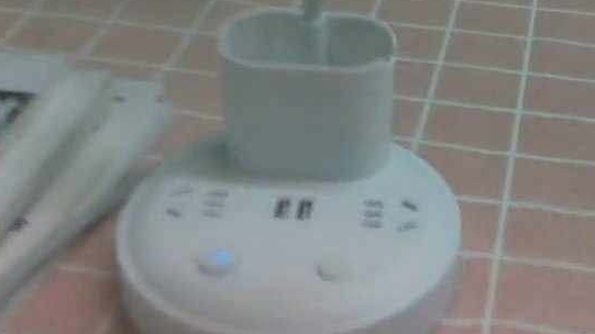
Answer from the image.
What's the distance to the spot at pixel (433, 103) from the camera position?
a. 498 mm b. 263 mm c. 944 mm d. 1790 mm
a
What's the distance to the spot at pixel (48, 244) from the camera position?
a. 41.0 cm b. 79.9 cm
a
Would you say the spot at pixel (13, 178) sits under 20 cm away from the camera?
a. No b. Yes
a
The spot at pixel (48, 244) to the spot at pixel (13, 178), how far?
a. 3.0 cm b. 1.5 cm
a
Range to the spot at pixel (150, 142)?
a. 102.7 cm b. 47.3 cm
b
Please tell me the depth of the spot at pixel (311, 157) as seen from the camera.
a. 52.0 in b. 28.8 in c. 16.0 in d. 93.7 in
c
